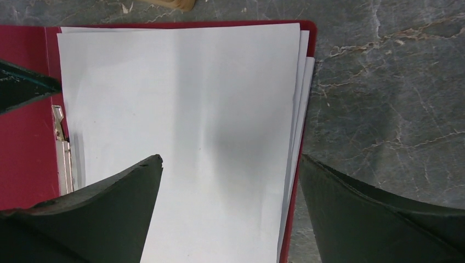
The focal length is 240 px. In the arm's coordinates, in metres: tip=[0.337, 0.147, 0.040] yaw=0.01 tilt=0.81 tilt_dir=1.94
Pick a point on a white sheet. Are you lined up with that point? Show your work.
White sheet: at (223, 134)
Going straight down, the gripper lands at: (244, 149)
Error right in the picture ≈ -0.017 m
Error up in the picture ≈ 0.011 m
Picture right, in the arm's axes = (cos(yaw), sin(yaw)) = (cos(0.01), sin(0.01)) = (1.000, 0.010)
Picture up, in the arm's axes = (-sin(yaw), cos(yaw)) = (-0.010, 1.000)
Move = error right × picture right + error up × picture up = -0.017 × (1.000, 0.010) + 0.011 × (-0.010, 1.000) = (-0.017, 0.011) m
Target = tip + move = (0.337, 0.147) + (-0.017, 0.011) = (0.320, 0.158) m
Length of the move = √((-0.017)² + 0.011²) = 0.02025 m
Lined up (within 0.02 m)? 0.02025 ≥ 0.02, so no
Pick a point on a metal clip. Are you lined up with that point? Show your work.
Metal clip: at (63, 149)
Going straight down, the gripper lands at: (244, 149)
Error right in the picture ≈ -0.188 m
Error up in the picture ≈ -0.011 m
Picture right, in the arm's axes = (cos(yaw), sin(yaw)) = (cos(0.01), sin(0.01)) = (1.000, 0.010)
Picture up, in the arm's axes = (-sin(yaw), cos(yaw)) = (-0.010, 1.000)
Move = error right × picture right + error up × picture up = -0.188 × (1.000, 0.010) + (-0.011) × (-0.010, 1.000) = (-0.188, -0.013) m
Target = tip + move = (0.337, 0.147) + (-0.188, -0.013) = (0.149, 0.134) m
Length of the move = √((-0.188)² + (-0.013)²) = 0.188 m
Lined up (within 0.02 m)? 0.188 ≥ 0.02, so no
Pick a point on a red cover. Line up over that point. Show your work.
Red cover: at (29, 187)
Going straight down, the gripper lands at: (244, 149)
Error right in the picture ≈ -0.275 m
Error up in the picture ≈ -0.067 m
Picture right, in the arm's axes = (cos(yaw), sin(yaw)) = (cos(0.01), sin(0.01)) = (1.000, 0.010)
Picture up, in the arm's axes = (-sin(yaw), cos(yaw)) = (-0.010, 1.000)
Move = error right × picture right + error up × picture up = -0.275 × (1.000, 0.010) + (-0.067) × (-0.010, 1.000) = (-0.274, -0.070) m
Target = tip + move = (0.337, 0.147) + (-0.274, -0.070) = (0.063, 0.077) m
Length of the move = √((-0.274)² + (-0.070)²) = 0.283 m
Lined up already (within 0.02 m)? 0.283 ≥ 0.02, so no
